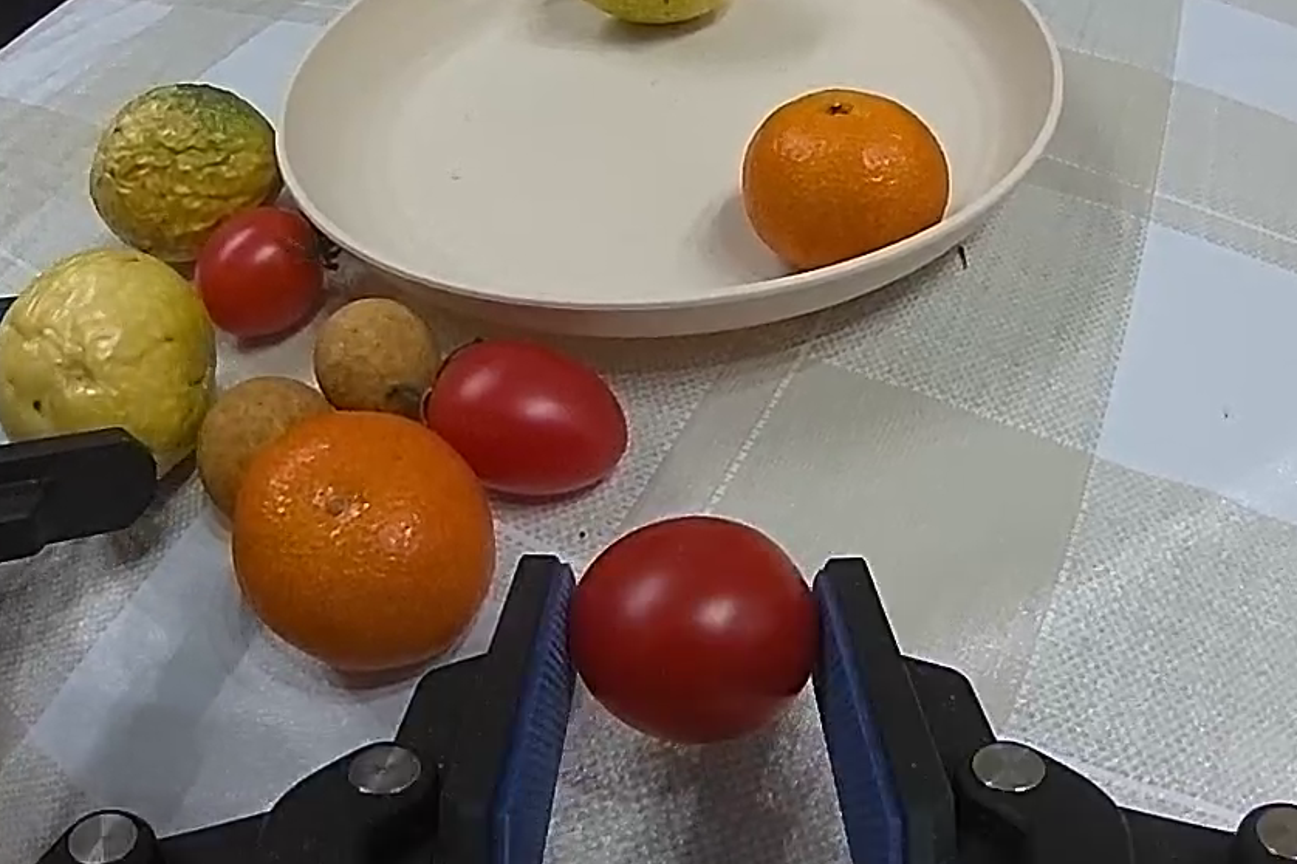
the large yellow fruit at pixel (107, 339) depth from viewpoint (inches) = 6.2
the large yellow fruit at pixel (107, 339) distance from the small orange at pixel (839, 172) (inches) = 5.9
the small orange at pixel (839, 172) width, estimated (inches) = 1.7
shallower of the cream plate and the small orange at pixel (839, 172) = small orange
